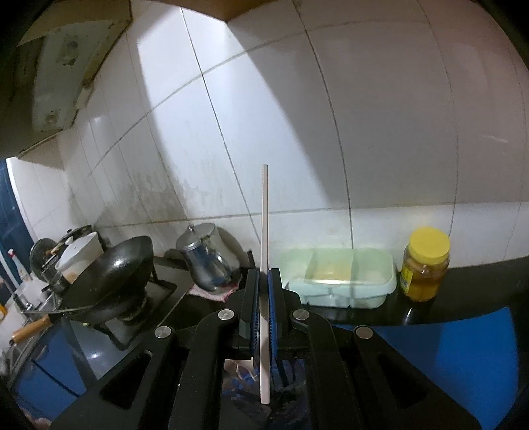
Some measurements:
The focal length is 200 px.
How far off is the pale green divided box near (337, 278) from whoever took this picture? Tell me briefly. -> 30.8 cm from the camera.
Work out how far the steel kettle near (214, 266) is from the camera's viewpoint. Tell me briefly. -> Approximately 40.2 cm.
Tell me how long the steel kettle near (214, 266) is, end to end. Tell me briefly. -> That's around 15.1 cm.
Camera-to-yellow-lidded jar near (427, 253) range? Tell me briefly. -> Close to 22.7 cm.
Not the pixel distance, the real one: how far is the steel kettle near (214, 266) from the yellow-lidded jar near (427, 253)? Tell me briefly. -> About 38.8 cm.
